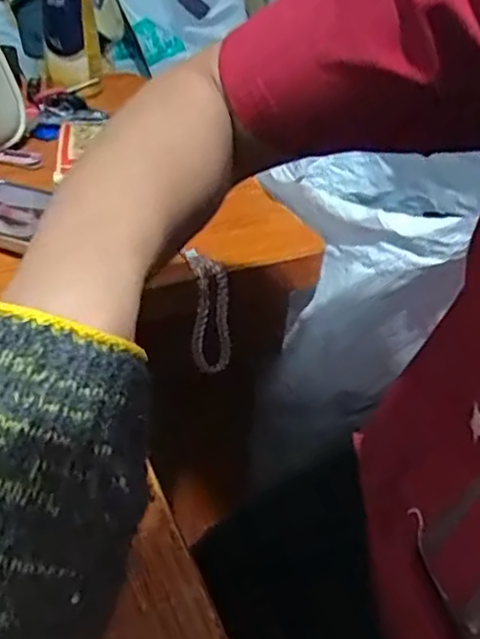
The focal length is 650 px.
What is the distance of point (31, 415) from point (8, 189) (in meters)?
0.423

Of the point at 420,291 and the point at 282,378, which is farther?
the point at 282,378

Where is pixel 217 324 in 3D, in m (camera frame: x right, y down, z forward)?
(-0.018, 0.004, 0.488)

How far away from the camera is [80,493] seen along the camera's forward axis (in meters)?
0.154

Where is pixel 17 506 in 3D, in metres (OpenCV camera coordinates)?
(-0.051, 0.043, 0.144)

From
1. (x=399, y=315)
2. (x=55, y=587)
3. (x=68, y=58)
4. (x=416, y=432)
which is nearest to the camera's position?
(x=55, y=587)

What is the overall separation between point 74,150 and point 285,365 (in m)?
0.272

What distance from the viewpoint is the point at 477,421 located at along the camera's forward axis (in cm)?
30.8

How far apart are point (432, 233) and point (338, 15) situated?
23.2 centimetres

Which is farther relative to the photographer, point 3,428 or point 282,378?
point 282,378

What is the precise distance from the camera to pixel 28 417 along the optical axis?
0.155 meters

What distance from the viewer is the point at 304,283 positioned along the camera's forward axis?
0.534 m

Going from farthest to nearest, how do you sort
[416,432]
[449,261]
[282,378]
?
[282,378] → [449,261] → [416,432]

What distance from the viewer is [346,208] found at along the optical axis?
493 millimetres

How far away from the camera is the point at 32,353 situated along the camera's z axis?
163 mm

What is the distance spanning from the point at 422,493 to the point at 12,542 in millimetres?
228

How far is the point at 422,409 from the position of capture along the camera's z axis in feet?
1.162

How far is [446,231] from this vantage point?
1.491 feet

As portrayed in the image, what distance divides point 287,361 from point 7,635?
45.4 cm

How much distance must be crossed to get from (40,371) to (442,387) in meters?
0.239

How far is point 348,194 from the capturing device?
48.4cm

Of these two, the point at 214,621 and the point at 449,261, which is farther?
the point at 449,261

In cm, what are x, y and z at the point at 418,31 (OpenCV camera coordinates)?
(6.3, -10.2, 24.0)
